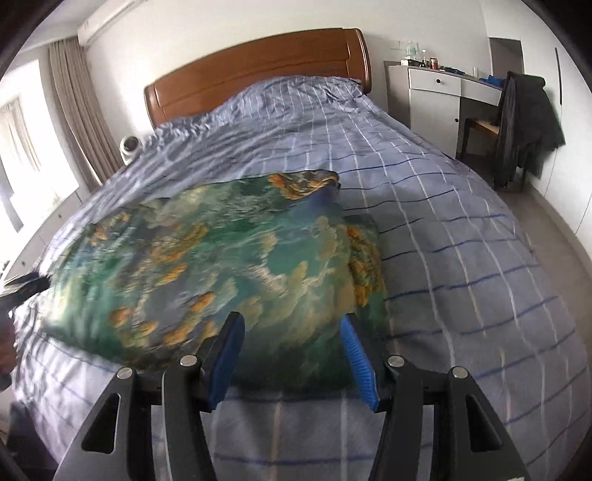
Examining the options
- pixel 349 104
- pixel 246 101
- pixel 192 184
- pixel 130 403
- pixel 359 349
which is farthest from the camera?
pixel 246 101

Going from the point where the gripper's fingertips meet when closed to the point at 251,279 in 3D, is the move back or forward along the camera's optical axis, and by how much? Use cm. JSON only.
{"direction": "forward", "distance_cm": 4.7}

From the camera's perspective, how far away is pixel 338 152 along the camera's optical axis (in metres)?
0.468

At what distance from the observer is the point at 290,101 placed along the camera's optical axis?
1.108m

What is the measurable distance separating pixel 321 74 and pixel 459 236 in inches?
66.68

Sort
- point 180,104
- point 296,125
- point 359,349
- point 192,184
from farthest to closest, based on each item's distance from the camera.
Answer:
point 180,104
point 296,125
point 192,184
point 359,349

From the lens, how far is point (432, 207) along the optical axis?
27.5 cm

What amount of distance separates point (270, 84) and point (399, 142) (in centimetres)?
114.8

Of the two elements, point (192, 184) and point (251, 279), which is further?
point (192, 184)

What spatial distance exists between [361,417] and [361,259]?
13.4 cm

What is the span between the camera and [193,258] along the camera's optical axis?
206mm

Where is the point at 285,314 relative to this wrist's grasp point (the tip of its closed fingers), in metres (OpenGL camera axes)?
(-0.006, -0.004, -0.027)

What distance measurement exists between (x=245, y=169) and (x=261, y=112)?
2.865 ft

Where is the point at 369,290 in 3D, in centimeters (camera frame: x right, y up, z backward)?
(6.4, -2.9, -18.5)

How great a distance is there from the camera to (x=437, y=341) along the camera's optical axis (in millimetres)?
159

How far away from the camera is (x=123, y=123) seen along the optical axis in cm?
164.0

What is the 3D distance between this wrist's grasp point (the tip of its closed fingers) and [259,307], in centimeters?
4.0

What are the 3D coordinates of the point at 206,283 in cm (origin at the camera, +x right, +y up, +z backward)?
(-7.1, -2.3, -18.0)

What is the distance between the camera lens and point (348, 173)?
384mm

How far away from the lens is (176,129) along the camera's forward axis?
4.147 ft

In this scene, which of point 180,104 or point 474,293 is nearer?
point 474,293

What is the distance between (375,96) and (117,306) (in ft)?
6.890

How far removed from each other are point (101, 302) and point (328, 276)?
24.1 centimetres

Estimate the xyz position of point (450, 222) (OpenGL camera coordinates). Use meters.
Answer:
(0.209, 0.044, -0.248)

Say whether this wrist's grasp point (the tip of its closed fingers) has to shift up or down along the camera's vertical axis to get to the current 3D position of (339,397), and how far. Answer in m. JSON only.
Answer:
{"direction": "down", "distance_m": 0.067}

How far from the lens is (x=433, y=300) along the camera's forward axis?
19.1 cm

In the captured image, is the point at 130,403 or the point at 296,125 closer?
the point at 130,403
